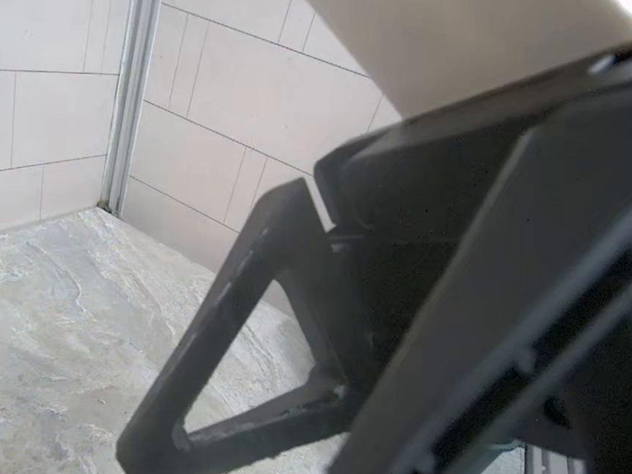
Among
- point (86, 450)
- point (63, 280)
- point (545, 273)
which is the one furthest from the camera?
point (63, 280)

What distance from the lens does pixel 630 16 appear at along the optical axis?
0.097 meters

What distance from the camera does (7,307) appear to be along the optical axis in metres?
0.494

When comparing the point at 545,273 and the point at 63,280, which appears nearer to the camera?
the point at 545,273

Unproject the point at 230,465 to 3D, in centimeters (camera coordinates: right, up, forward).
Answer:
(-2.1, -5.4, 11.8)

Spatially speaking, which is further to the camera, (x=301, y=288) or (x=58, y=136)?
(x=58, y=136)

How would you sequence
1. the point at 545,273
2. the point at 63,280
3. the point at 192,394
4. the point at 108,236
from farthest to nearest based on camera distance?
the point at 108,236, the point at 63,280, the point at 192,394, the point at 545,273

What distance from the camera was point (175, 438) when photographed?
4.27 inches

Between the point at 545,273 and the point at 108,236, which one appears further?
the point at 108,236

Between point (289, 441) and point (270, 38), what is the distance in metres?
0.700

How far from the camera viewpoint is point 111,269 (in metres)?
0.651

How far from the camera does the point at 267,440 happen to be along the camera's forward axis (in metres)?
0.124

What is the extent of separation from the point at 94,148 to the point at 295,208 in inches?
30.11

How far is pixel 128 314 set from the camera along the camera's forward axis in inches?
22.68

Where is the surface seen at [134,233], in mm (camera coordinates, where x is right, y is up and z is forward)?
(-296, 7, 772)

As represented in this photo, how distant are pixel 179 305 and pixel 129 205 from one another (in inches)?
12.37

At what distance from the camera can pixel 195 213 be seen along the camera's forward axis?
0.833m

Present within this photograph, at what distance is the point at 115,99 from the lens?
31.78 inches

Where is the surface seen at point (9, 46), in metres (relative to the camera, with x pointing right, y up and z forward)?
(-0.382, 0.226, 0.585)

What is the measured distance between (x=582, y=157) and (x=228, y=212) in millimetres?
768

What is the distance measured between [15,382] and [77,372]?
6.3 centimetres

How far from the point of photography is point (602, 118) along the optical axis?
7.4 centimetres

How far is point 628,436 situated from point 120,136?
2.822ft
